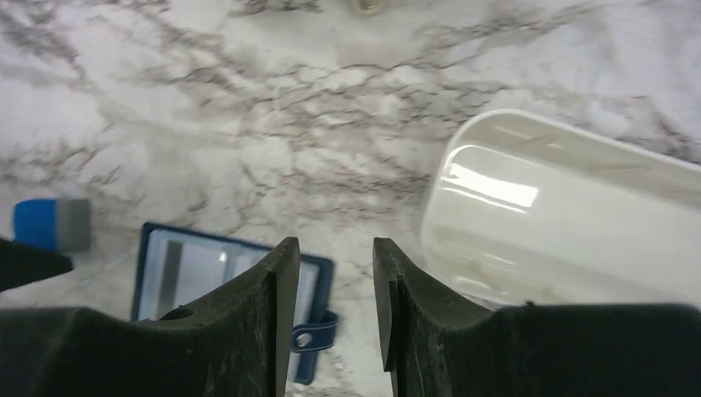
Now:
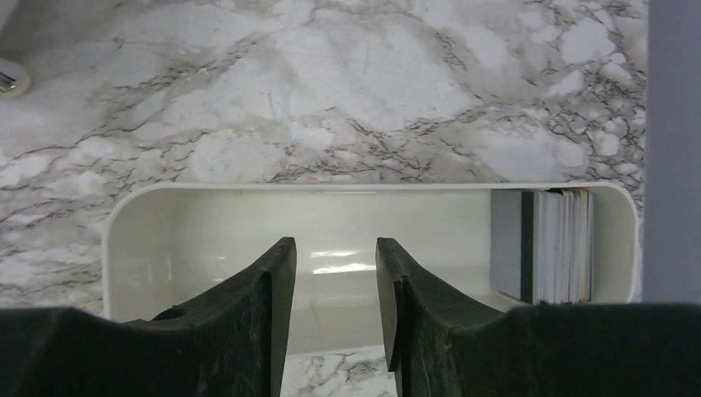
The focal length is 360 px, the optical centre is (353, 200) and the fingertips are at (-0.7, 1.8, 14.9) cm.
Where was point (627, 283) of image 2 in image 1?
out of view
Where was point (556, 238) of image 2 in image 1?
out of view
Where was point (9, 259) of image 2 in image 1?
[308, 150]
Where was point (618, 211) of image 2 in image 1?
out of view
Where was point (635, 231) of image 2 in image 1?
out of view
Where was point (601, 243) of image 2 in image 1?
out of view
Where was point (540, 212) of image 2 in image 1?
out of view
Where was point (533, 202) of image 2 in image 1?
out of view
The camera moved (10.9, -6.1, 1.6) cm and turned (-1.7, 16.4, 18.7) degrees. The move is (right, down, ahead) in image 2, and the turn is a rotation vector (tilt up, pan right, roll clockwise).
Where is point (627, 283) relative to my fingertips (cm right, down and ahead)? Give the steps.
Match in image 1: out of view, so can't triangulate
Depth: about 25.7 cm
Right of the camera: about 19.9 cm
Down from the camera: about 6.0 cm
From the fingertips = (right, down, depth) - fingertips = (19.9, 6.0, 25.7) - (-0.7, 1.8, 14.9) = (20.6, 4.2, 10.8) cm
Would closing now pinch that exact spot? no
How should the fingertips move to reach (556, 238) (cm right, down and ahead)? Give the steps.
Match in image 1: out of view, so can't triangulate
Depth: about 26.6 cm
Right of the camera: about 15.2 cm
Down from the camera: about 2.8 cm
From the fingertips = (right, down, depth) - fingertips = (15.2, 2.8, 26.6) - (-0.7, 1.8, 14.9) = (15.9, 1.0, 11.7) cm
Would closing now pinch that exact spot? no
